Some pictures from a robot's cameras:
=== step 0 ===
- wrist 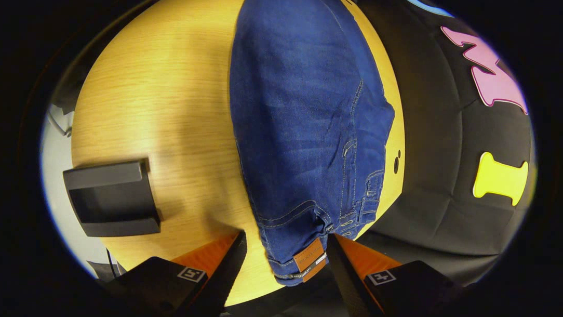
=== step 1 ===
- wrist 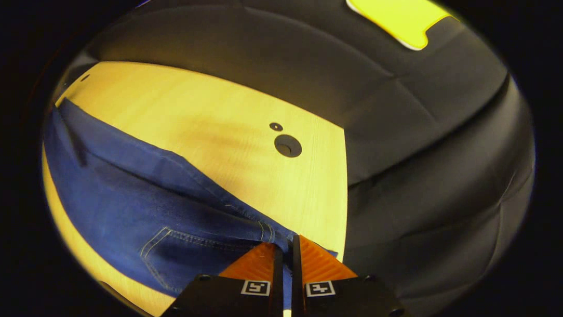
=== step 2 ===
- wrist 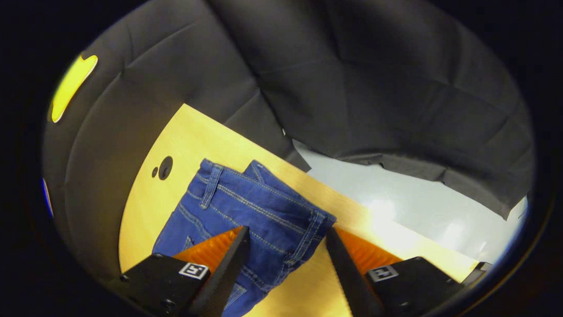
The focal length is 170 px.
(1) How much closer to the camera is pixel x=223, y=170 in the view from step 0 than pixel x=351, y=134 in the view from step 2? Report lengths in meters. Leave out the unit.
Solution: 0.362
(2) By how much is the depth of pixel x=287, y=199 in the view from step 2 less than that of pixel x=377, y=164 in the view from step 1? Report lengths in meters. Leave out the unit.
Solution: 0.305
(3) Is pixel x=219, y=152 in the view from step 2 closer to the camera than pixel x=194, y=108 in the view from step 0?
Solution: No.
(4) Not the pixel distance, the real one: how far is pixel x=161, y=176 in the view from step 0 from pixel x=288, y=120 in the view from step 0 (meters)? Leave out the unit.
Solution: 0.113
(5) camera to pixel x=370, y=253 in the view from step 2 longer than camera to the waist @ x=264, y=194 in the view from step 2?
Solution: No.
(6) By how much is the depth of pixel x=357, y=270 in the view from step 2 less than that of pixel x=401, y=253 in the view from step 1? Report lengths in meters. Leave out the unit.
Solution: 0.246
